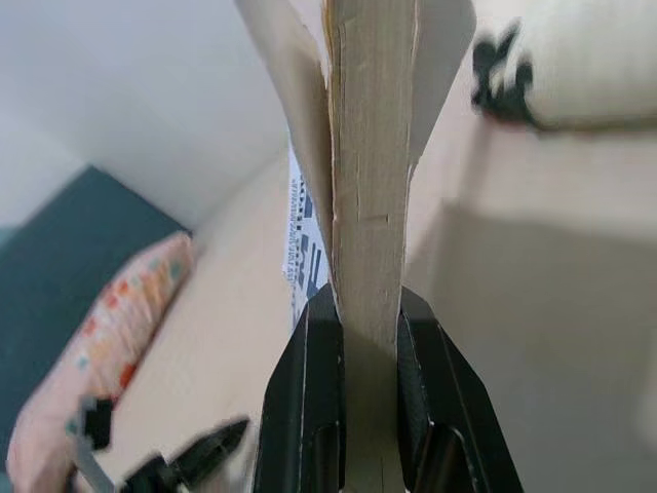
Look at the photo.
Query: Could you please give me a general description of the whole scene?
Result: A black gripper is in the foreground with a beige, cardboard-like object between its jaws. Behind it is a pale surface, with a pink patterned pillow and a dark teal item on the left. Some blurry dark objects are also visible near the lower left and upper right.
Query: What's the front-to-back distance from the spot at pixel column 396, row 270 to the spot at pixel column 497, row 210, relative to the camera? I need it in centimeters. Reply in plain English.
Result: 21 cm farther.
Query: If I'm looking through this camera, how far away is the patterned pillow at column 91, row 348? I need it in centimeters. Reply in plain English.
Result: 91 cm, roughly.
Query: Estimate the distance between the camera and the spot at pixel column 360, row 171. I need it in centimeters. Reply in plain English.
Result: 7 cm, roughly.
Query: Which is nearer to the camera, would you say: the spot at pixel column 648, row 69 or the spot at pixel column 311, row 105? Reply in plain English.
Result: Going with the spot at pixel column 311, row 105.
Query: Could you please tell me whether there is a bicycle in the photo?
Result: No, there isn't.
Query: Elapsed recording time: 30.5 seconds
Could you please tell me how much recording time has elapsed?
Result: The elapsed recording time is 30.5 seconds.
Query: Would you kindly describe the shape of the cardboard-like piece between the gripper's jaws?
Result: It looks like a long, narrow, flat strip.
